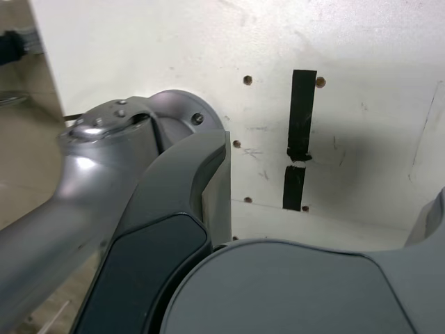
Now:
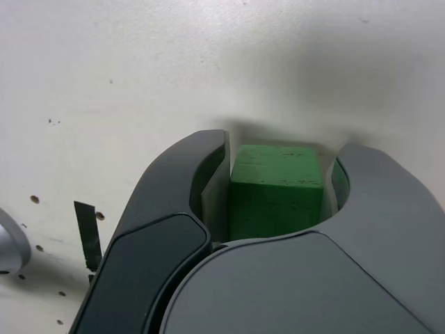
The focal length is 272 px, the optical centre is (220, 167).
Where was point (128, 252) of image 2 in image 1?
on the gripper
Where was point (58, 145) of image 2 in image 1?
out of view
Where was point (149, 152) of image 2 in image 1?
out of view
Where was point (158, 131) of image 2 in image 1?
out of view
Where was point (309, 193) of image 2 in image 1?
out of view
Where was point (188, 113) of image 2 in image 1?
out of view
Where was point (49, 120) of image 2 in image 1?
out of view
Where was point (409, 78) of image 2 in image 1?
out of view
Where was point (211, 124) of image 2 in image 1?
out of view
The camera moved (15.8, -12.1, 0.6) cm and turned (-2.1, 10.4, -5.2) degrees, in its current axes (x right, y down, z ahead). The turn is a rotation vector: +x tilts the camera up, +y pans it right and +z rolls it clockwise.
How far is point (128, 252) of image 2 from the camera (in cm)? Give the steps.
Match in image 1: it moves with the camera, so can't triangulate
Depth by eye: about 6.8 cm
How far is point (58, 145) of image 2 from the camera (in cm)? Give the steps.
Match in image 1: out of view, so can't triangulate
Depth by eye: about 20.9 cm
